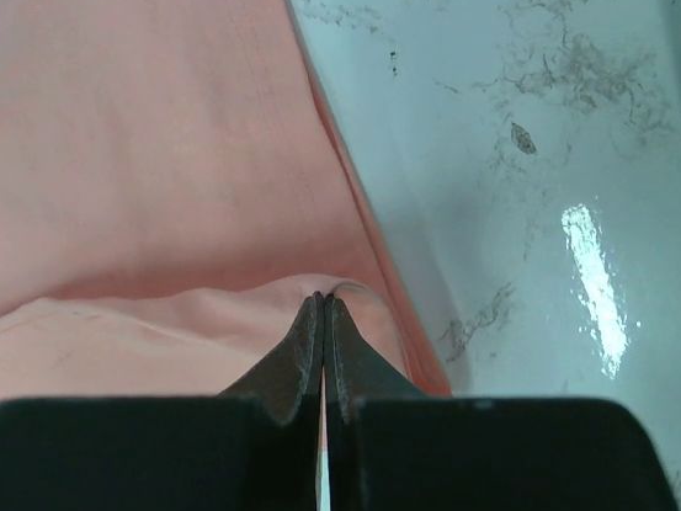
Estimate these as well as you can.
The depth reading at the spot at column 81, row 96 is 8.9 in.
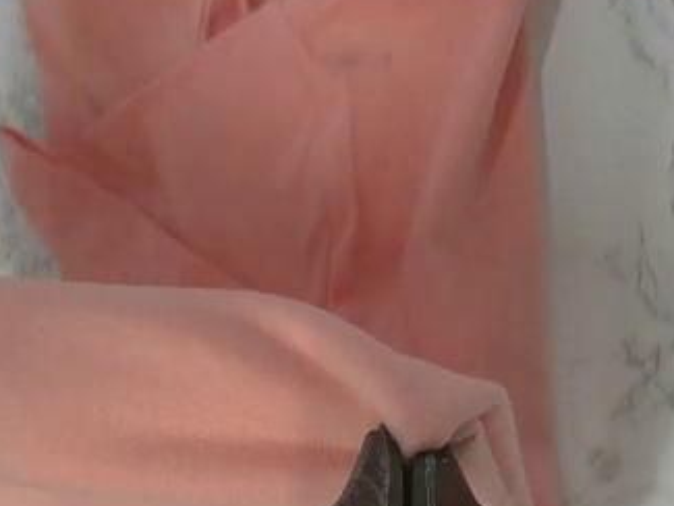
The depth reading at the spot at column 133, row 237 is 13.5 in.
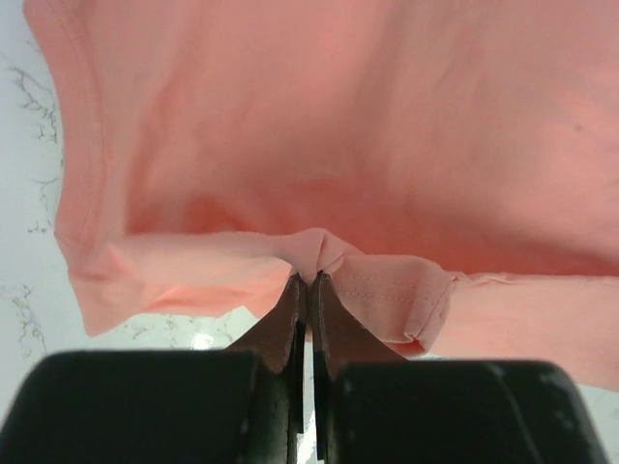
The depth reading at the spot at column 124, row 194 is 10.0 in.
